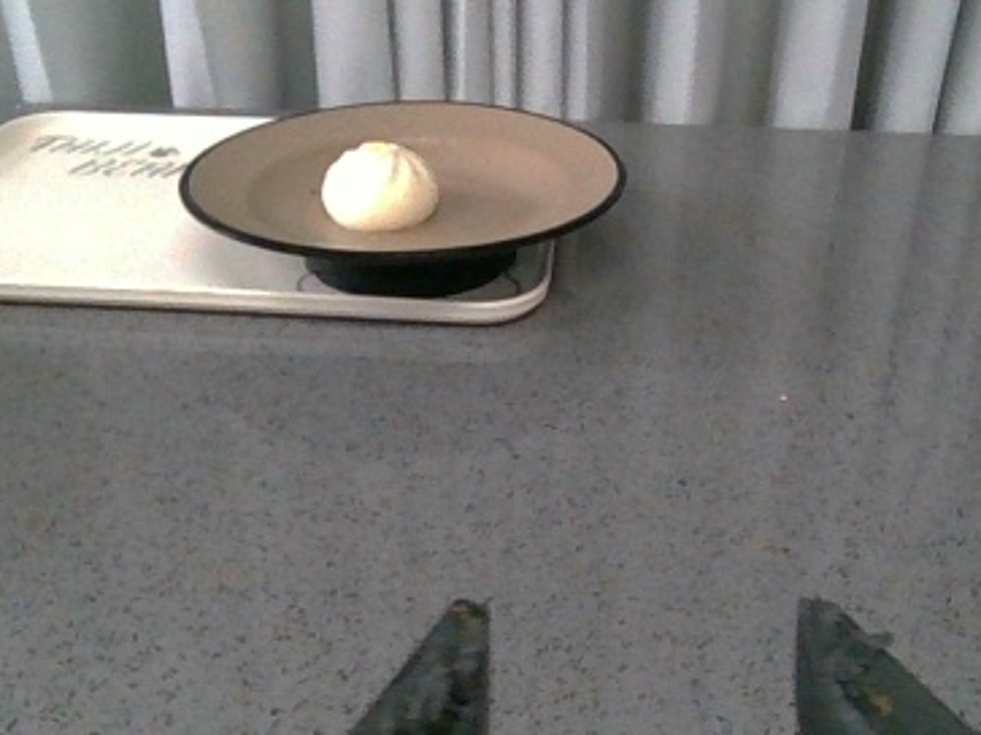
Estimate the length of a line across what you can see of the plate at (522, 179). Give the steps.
Physical span ~ 21.9 cm
Edges: (185, 199), (622, 168)
Span in the image = sqrt((622 - 185)**2 + (199 - 168)**2) = 438 px
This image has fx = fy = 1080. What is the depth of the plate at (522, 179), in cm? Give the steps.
Distance = focal length * physical span / span in the image = 1080 * 21.9 / 438 = 54.0 cm
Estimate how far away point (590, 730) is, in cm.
30.5
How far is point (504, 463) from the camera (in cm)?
41.9
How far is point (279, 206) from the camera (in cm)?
55.6
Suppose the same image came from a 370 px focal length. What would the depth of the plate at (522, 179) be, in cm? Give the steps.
Distance = focal length * physical span / span in the image = 370 * 21.9 / 438 = 18.5 cm
